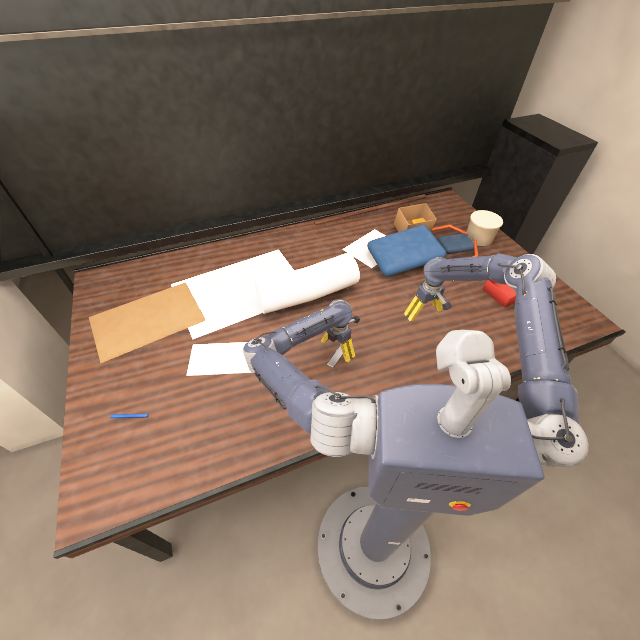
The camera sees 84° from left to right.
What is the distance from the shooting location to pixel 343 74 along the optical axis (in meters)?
1.823

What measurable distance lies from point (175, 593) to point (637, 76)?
3.583 m

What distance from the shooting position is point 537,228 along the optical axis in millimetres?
2542

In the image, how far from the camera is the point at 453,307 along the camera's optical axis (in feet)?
5.686

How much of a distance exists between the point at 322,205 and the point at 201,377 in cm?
131.7

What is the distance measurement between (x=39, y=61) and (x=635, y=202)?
3.119m

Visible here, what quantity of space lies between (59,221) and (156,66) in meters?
0.905

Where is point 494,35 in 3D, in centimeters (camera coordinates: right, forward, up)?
(96.3, 196.9, 157.0)

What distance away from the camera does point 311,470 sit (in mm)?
1982

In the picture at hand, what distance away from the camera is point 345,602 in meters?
1.572

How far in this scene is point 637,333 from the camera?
2366 mm

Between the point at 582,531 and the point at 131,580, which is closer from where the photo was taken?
the point at 131,580

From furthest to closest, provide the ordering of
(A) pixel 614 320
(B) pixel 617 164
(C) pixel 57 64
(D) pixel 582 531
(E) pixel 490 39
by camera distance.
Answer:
1. (A) pixel 614 320
2. (B) pixel 617 164
3. (E) pixel 490 39
4. (D) pixel 582 531
5. (C) pixel 57 64

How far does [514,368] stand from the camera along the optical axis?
150.7cm

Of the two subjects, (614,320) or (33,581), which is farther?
(614,320)

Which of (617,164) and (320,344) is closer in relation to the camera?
(320,344)

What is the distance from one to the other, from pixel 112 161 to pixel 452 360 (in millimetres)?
1843

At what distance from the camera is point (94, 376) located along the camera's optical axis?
146.3cm

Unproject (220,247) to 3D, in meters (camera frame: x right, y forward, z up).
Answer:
(-0.563, 2.019, 0.410)

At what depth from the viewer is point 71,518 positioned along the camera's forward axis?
3.692ft

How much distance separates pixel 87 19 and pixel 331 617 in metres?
2.628

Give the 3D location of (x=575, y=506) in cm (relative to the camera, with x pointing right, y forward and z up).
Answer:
(134.2, 187.5, -98.0)

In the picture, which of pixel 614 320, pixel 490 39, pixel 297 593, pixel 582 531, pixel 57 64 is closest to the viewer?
pixel 57 64
